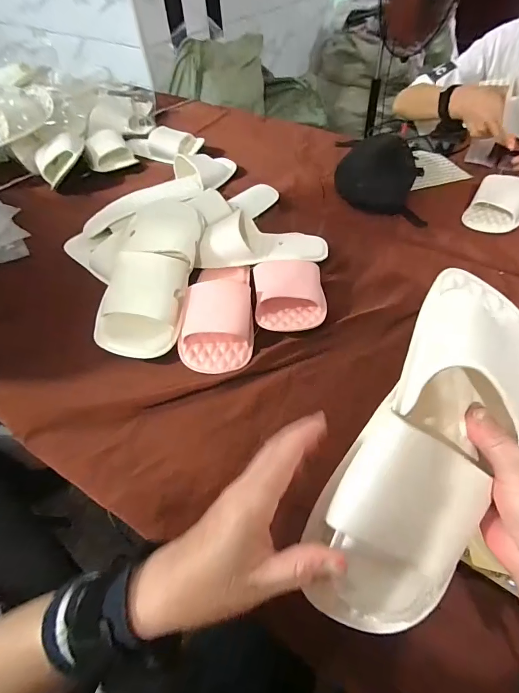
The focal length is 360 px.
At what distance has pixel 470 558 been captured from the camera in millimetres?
312

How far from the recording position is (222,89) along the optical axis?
1.58 m

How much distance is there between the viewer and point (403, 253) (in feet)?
2.02

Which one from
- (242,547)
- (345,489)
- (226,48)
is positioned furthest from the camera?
(226,48)

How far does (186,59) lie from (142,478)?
5.466 ft

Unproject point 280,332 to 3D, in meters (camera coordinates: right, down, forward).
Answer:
(0.030, -0.018, 0.487)

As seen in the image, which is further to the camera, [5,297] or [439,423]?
[5,297]

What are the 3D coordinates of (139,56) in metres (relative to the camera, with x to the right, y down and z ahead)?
(-0.567, -1.380, 1.804)

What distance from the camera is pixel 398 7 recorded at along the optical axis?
1602mm

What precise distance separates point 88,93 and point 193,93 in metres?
0.74

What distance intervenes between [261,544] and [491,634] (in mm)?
234

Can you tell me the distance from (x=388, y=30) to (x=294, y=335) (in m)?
1.96

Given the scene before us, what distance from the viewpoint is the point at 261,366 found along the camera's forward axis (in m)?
0.47

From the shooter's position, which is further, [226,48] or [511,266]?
[226,48]

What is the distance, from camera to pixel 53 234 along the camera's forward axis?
719 mm

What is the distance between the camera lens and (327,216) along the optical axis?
2.260 ft

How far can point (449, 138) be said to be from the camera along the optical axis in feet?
3.51

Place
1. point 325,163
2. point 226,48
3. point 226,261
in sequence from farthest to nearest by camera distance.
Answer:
1. point 226,48
2. point 325,163
3. point 226,261

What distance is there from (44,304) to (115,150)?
38.9 centimetres

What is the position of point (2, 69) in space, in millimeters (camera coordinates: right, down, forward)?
(-593, -641, 897)

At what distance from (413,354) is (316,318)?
23.8cm

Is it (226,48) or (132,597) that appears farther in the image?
(226,48)

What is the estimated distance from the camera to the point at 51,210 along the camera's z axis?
753 mm
